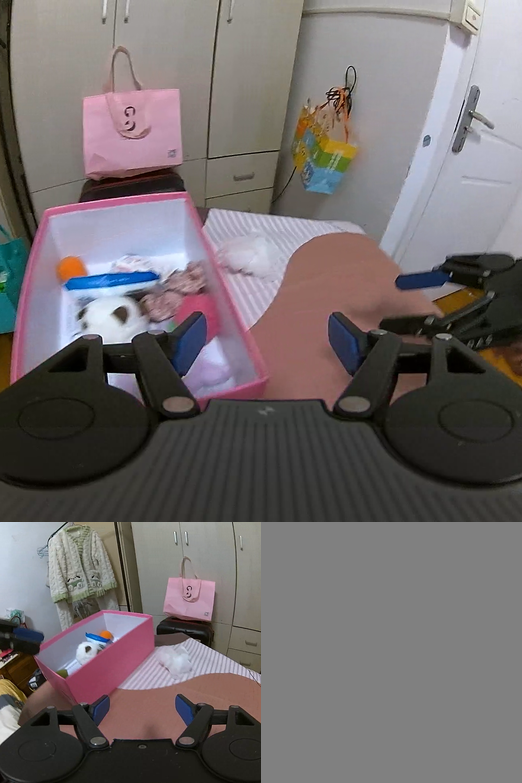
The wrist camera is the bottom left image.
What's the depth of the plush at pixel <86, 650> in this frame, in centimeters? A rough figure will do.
39

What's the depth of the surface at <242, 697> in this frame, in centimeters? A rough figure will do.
26

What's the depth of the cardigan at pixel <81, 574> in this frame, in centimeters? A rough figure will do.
99

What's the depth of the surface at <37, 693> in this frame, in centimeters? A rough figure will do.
37

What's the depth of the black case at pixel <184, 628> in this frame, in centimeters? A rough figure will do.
87

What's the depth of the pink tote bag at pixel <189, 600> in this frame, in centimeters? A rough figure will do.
83

